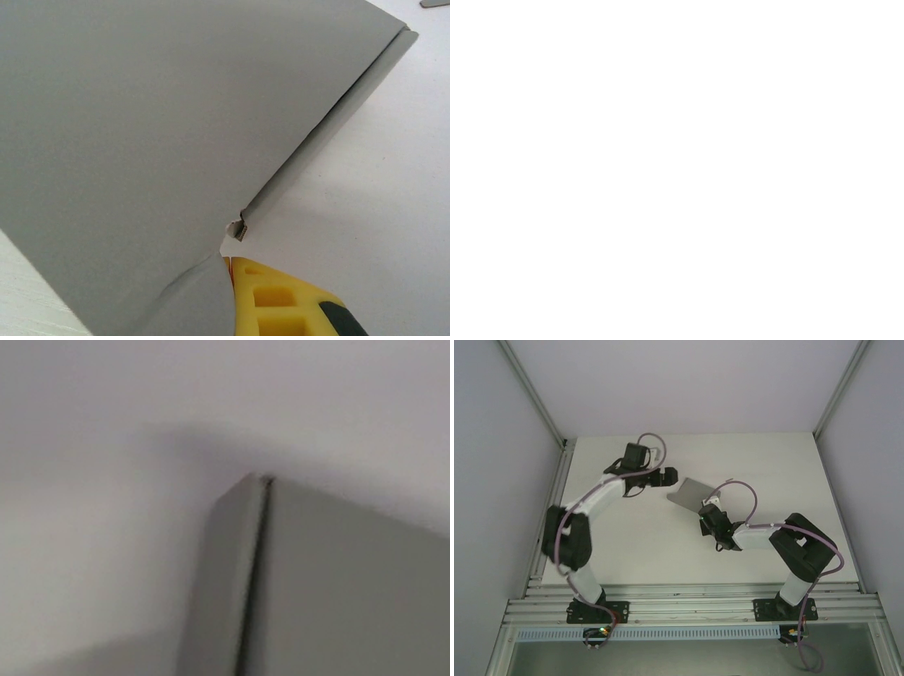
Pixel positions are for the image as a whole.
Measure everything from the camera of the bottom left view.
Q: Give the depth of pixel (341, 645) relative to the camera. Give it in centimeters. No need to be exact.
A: approx. 20 cm
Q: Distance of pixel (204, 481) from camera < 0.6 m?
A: yes
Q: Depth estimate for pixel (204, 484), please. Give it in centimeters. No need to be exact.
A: approx. 26 cm
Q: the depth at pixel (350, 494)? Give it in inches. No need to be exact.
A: approx. 12 in
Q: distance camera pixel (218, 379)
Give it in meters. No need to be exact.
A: approx. 0.27 m
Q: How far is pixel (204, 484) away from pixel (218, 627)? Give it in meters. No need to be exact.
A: approx. 0.07 m
